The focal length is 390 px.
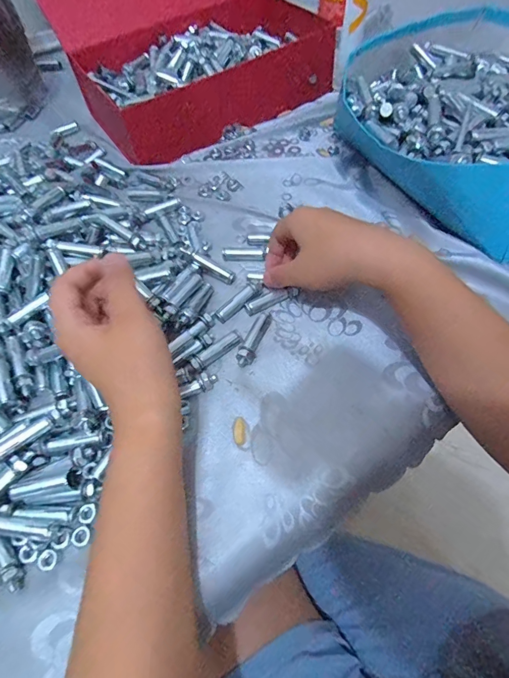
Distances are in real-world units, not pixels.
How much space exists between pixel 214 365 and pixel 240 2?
56.5 centimetres

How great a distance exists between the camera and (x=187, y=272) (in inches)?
14.45

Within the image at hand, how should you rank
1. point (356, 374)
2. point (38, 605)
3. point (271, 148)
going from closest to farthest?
point (38, 605), point (356, 374), point (271, 148)

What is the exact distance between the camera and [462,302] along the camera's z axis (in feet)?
0.89

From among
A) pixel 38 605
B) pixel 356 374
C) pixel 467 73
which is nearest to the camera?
pixel 38 605

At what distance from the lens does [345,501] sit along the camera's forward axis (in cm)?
27.3

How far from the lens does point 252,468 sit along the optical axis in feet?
0.93

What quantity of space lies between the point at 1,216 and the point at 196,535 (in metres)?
0.36

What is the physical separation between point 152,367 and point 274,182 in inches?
12.24

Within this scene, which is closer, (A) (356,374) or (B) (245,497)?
(B) (245,497)

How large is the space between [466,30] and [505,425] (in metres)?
0.47

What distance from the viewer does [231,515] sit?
27.0cm

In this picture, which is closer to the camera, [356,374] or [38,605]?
[38,605]

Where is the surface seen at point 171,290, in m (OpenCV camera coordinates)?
(-0.076, -0.044, 0.361)

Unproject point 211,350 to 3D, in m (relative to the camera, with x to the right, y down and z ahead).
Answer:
(-0.037, 0.010, 0.333)

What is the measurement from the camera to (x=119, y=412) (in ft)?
0.77

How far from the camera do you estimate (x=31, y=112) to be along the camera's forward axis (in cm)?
56.8

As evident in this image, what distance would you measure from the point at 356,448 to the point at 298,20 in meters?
0.59

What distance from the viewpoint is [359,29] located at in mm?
533

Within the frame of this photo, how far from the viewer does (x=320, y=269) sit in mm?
305

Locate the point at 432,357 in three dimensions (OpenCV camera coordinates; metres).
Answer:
(0.130, 0.014, 0.288)

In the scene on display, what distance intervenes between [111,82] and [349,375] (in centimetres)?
46.4
